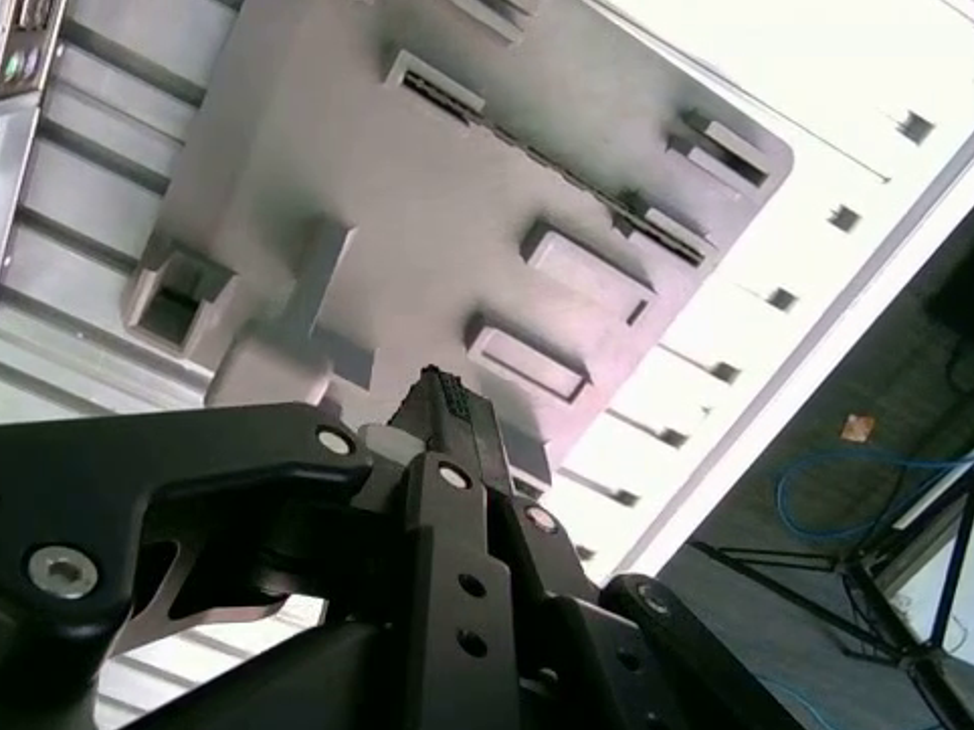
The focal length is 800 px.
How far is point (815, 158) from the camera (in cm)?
31.9
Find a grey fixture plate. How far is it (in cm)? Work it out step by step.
Position in the image: (302, 138)
Opposite edges: (204, 107), (690, 296)
Size in the image = √((690 - 204)² + (296 - 107)²) = 521 px
True size ≈ 21.6 cm
Depth = focal length × true size / size in the image = 800 × 21.6 / 521 = 33.2 cm
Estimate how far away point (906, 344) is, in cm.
117.8
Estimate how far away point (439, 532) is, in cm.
10.5
